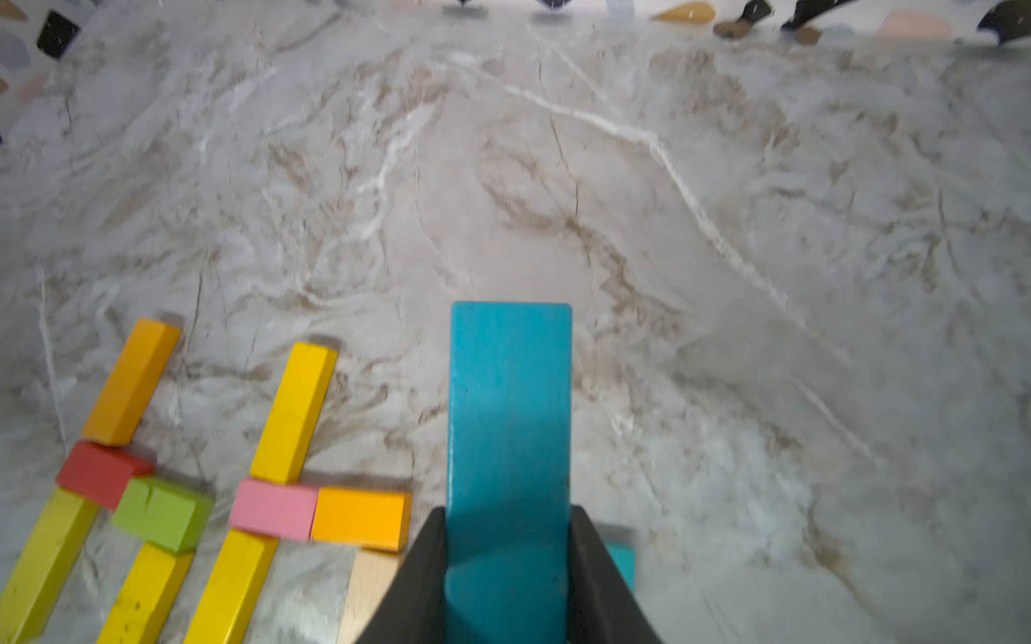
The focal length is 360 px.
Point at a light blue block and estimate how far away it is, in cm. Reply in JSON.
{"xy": [506, 580], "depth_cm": 7.6}
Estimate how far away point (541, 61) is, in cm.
34.4
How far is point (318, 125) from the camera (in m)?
0.353
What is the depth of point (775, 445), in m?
0.231
